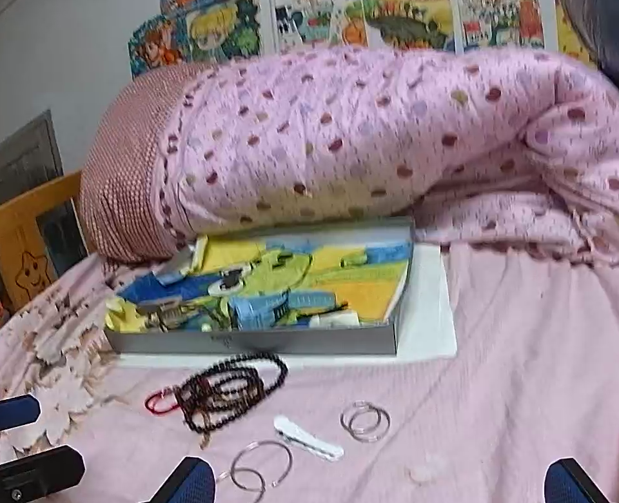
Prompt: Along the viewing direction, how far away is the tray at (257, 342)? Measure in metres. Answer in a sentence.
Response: I'd say 0.357 meters.

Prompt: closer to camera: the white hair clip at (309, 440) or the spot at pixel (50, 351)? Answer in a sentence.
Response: The white hair clip at (309, 440) is the nearer one.

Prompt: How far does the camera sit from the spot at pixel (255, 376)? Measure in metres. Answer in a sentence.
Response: It's roughly 0.334 meters from the lens.

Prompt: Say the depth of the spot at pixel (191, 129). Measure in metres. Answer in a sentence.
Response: That's 0.610 meters.

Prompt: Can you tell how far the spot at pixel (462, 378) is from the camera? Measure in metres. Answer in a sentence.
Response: I'd estimate 0.265 meters.

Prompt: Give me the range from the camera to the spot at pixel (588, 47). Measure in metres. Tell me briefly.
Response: Estimated at 0.559 meters.

